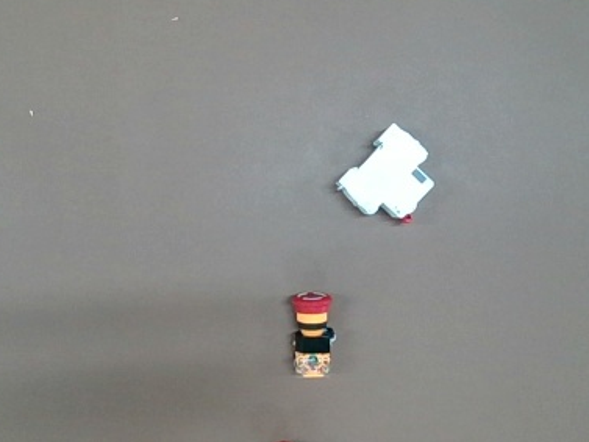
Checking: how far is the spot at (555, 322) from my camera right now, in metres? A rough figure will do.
About 0.60 m

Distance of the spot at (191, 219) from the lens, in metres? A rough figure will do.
About 0.59 m

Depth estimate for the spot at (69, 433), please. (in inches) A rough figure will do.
About 23 in

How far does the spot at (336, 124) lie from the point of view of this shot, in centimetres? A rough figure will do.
About 59 cm

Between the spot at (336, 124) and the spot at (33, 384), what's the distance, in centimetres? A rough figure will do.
About 40 cm

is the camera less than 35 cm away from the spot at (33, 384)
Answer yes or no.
No

